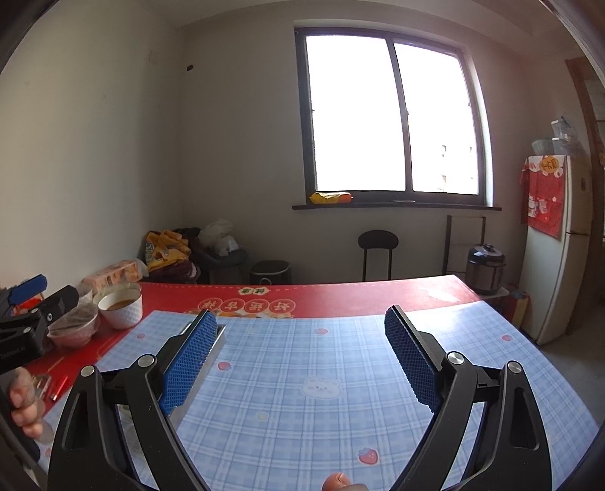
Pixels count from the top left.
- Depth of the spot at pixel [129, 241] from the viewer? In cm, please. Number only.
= 93.9
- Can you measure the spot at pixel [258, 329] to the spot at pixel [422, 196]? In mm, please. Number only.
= 1417
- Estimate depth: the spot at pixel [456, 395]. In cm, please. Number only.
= 4.8
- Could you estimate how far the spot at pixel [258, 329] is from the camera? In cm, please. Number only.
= 52.2
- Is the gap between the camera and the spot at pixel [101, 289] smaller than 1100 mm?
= yes
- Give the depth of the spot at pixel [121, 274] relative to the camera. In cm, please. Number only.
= 73.9
